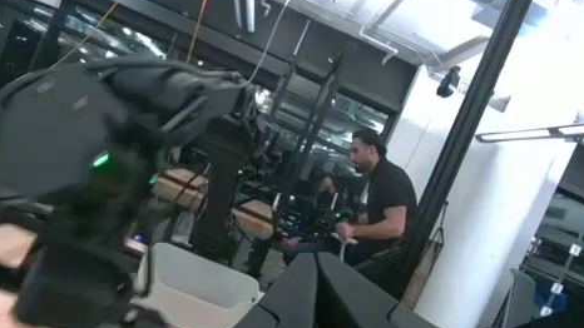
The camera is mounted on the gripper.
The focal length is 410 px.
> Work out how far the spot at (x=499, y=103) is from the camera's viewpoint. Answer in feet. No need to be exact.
15
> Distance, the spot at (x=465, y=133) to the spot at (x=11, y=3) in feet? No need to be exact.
17
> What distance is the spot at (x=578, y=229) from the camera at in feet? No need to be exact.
15
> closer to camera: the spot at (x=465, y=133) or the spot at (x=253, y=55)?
spot at (x=465, y=133)
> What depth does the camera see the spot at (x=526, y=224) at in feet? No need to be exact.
14
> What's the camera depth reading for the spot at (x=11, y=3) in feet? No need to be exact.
14
